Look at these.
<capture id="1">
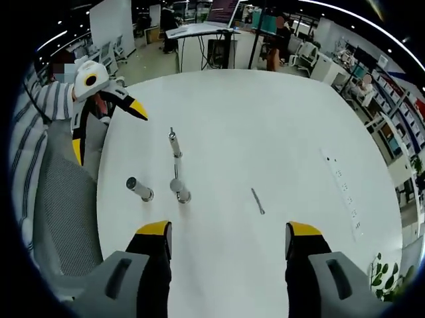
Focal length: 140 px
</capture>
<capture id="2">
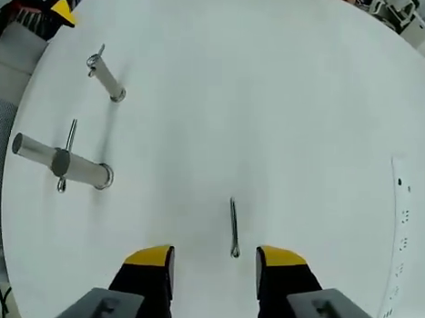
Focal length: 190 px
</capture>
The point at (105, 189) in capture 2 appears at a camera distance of 15.8 centimetres.
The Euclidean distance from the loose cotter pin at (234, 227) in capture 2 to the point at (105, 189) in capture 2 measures 12.3 centimetres.
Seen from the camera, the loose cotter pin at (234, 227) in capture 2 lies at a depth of 15.7 centimetres.
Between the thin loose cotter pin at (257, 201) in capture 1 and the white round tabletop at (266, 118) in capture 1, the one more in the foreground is the thin loose cotter pin.
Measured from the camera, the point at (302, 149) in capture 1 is 31.5 centimetres away.
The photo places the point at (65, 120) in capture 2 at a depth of 17.4 centimetres.
